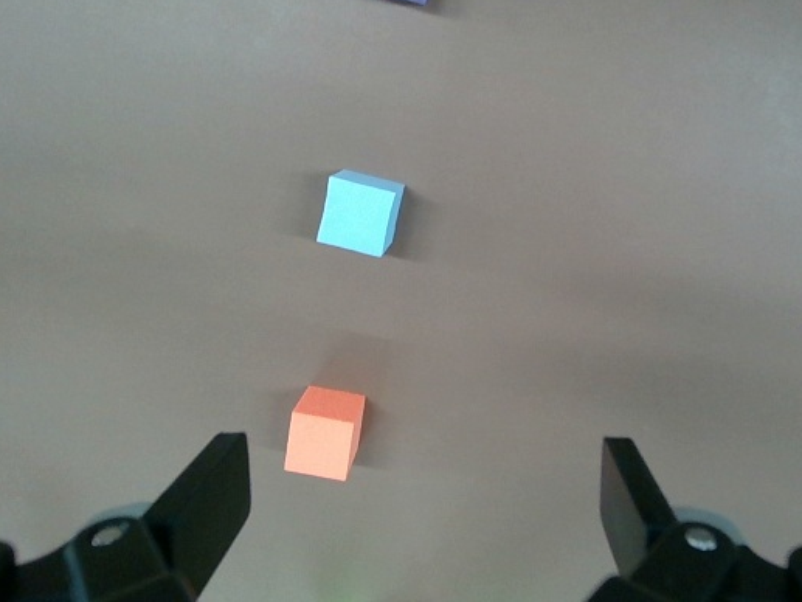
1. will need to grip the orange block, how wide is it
approx. 6.4 cm
